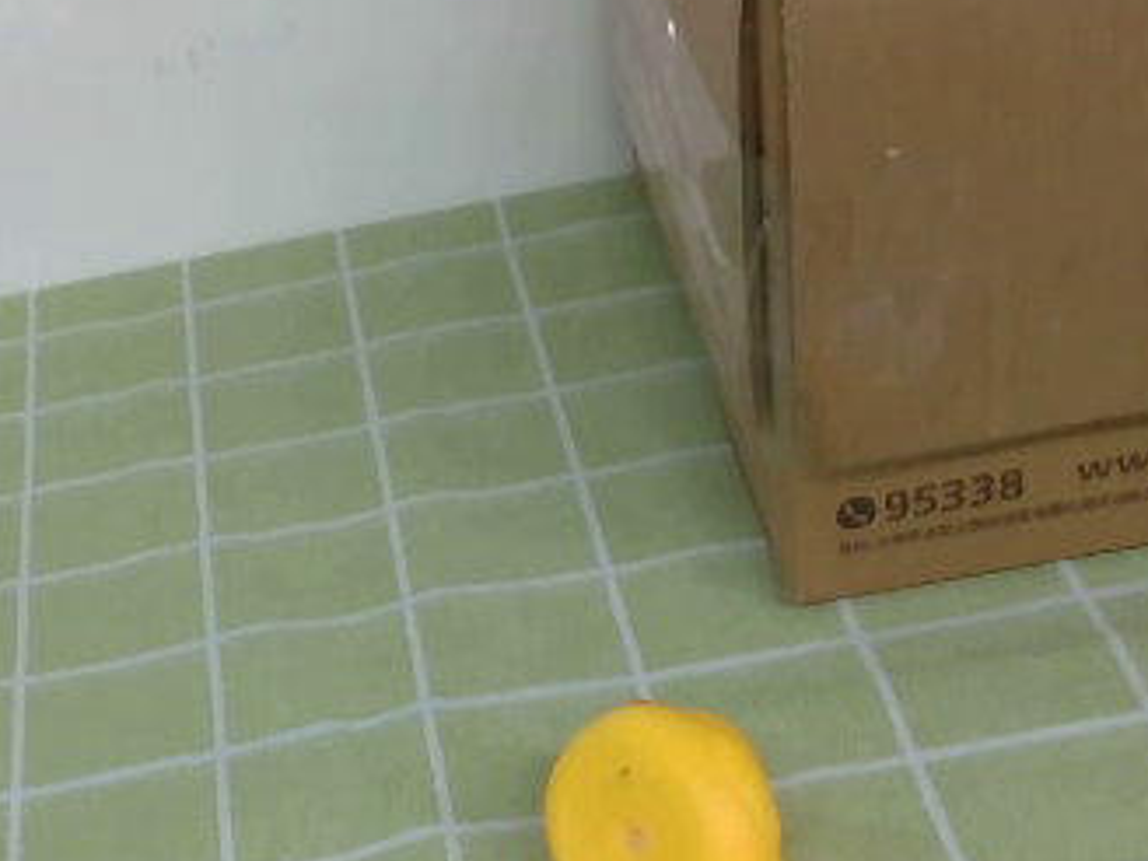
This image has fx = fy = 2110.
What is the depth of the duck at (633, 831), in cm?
42.6
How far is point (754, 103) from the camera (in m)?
0.425
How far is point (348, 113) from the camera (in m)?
0.665
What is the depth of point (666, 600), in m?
0.514
